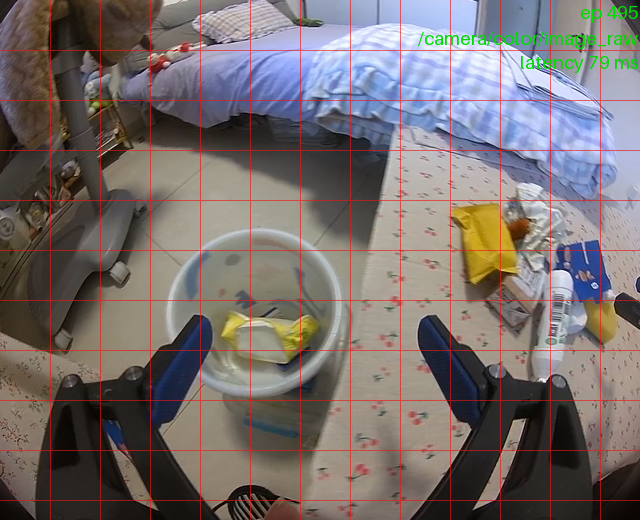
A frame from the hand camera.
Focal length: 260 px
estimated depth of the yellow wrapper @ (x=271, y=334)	32.7 cm
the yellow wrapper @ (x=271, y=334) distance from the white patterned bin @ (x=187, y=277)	13.1 cm
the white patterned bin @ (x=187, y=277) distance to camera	26.4 cm
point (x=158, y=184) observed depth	86.6 cm
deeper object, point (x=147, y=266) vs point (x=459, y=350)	point (x=147, y=266)
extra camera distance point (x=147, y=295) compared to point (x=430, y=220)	29.5 cm
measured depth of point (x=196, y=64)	70.0 cm
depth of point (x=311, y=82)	48.8 cm
